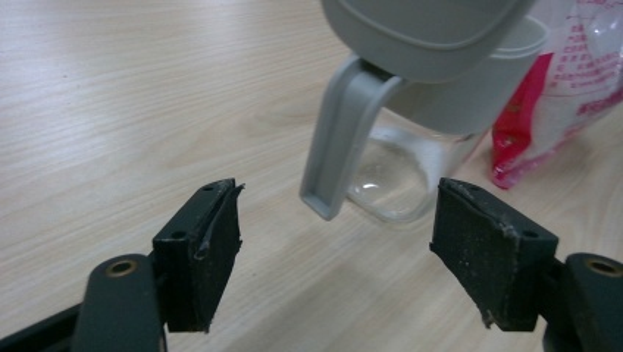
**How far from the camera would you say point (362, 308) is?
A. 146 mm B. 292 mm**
A

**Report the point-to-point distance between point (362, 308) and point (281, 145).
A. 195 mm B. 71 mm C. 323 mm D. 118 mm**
D

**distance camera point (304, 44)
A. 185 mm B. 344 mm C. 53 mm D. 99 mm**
B

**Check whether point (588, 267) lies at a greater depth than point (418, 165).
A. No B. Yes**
A

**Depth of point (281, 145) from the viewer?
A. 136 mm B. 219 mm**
B

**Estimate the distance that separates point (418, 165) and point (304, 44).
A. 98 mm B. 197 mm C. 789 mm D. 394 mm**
B

